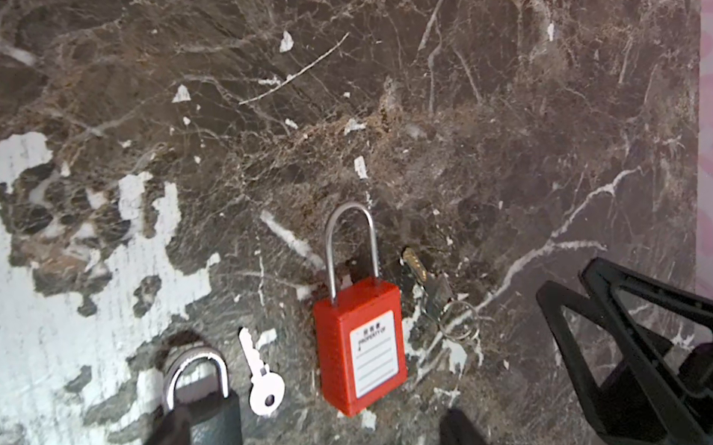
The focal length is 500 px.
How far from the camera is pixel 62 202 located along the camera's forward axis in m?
0.160

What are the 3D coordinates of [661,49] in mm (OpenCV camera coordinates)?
(275, -150, 470)

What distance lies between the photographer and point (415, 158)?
0.271 m

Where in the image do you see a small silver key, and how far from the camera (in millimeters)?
[261,374], 224 millimeters

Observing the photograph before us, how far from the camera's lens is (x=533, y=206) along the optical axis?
35.6 cm

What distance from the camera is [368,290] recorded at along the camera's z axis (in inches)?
9.68

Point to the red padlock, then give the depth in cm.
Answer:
(361,348), 23.5 cm

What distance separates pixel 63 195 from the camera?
0.160 metres

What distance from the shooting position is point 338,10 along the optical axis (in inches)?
8.80

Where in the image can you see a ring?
(445,318)

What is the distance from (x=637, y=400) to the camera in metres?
0.324

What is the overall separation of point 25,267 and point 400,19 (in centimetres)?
19.4

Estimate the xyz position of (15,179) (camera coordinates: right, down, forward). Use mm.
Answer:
(-109, -13, 150)

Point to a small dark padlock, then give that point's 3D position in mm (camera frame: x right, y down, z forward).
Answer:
(215, 417), at (-55, 69, 200)

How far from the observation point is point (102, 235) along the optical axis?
0.170 m

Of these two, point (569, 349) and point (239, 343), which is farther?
point (569, 349)

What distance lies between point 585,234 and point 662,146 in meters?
0.156

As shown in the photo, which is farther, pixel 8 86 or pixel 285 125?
pixel 285 125

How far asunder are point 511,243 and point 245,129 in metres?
0.208

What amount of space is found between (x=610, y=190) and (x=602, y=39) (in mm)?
115

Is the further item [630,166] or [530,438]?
[630,166]
